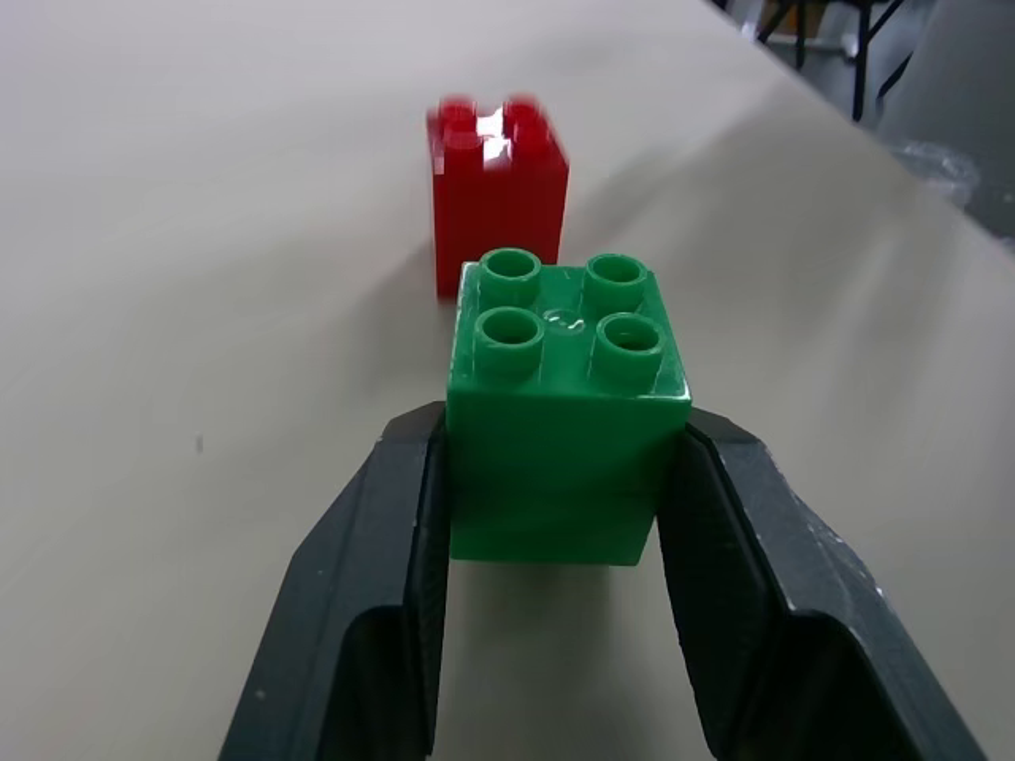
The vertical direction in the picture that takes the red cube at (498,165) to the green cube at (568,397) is down.
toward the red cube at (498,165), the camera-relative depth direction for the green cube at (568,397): farther
